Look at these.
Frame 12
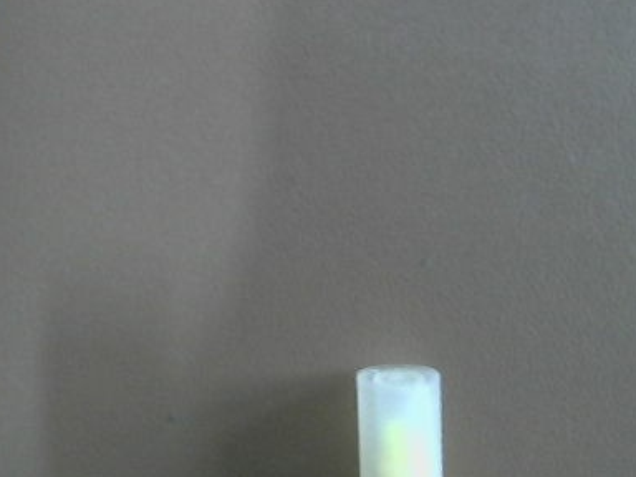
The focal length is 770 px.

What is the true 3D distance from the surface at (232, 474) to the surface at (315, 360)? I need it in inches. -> 1.1 in.
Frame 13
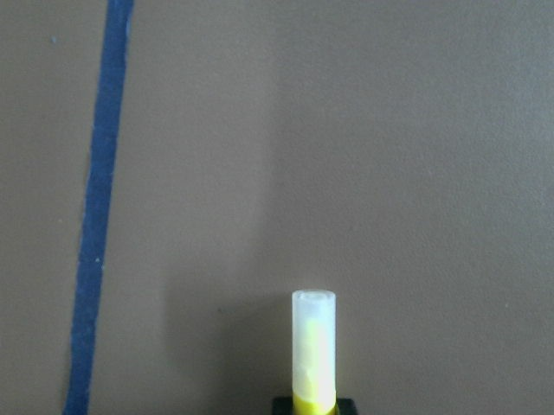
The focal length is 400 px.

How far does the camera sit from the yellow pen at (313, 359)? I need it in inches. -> 5.1 in.
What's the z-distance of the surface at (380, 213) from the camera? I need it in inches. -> 5.9 in.
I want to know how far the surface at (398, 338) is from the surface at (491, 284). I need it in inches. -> 1.6 in.
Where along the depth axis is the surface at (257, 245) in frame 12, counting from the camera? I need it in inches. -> 6.0 in.
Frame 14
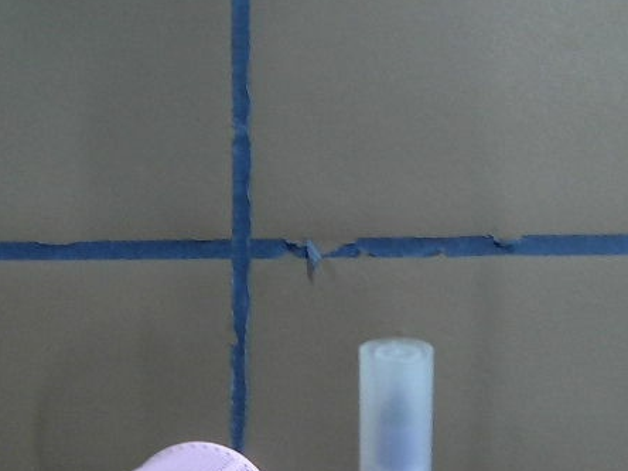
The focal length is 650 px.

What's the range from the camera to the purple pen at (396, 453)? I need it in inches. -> 5.5 in.
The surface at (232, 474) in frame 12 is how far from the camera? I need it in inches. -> 6.1 in.
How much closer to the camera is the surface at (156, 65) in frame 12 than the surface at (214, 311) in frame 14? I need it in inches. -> 7.3 in.
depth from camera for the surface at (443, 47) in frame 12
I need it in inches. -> 5.9 in.
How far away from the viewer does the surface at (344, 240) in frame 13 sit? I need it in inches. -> 5.9 in.
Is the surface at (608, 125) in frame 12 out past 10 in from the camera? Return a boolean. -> False
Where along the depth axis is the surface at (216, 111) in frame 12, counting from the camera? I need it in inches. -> 5.9 in.
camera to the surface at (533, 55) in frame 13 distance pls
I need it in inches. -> 5.7 in.
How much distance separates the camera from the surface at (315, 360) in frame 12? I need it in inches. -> 6.0 in.
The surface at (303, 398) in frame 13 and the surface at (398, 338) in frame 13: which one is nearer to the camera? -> The surface at (303, 398) in frame 13.
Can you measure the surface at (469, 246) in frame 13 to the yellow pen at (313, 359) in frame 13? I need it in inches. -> 2.8 in.
